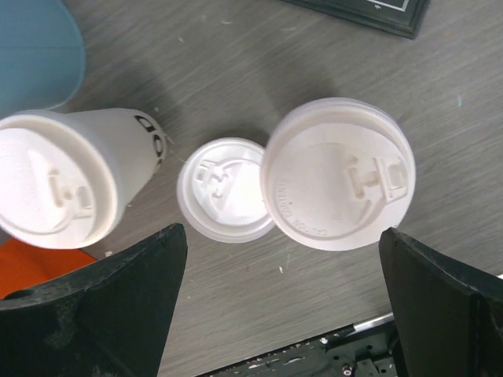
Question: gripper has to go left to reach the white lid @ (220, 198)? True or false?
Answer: True.

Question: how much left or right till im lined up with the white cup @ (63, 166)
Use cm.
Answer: Left: 12.5 centimeters.

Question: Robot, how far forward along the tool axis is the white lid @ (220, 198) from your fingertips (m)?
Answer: Approx. 0.108 meters.

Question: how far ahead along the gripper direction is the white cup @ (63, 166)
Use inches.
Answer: Approx. 2.1 inches.

